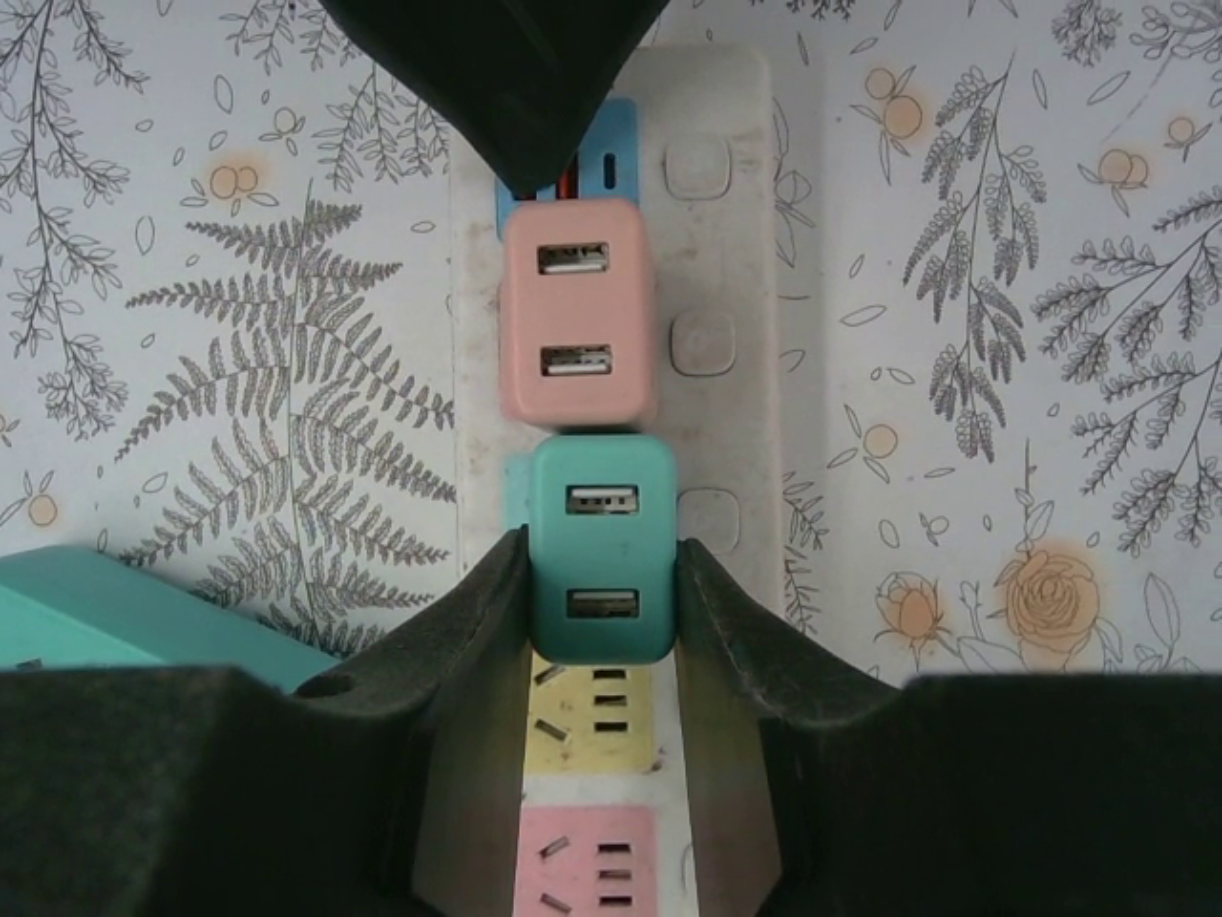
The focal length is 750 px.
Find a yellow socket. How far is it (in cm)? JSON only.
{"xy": [596, 721], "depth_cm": 17.9}
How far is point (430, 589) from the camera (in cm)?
21.0
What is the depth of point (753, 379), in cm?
17.8
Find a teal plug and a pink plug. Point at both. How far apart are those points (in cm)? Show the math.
Teal plug: pixel (604, 543), depth ≈ 13.0 cm
Pink plug: pixel (577, 314), depth ≈ 13.1 cm
Offset in the image plane ≈ 4.0 cm
Depth offset = 13.1 − 13.0 = 0.1 cm
Straight-line distance = √(offset in the image plane² + depth offset²) = √(4.0² + 0.1²) = 4.0 cm
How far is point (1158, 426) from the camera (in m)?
0.21
